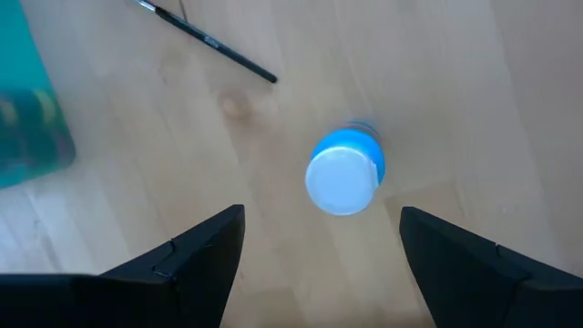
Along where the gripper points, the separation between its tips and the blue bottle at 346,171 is 0.7 centimetres.
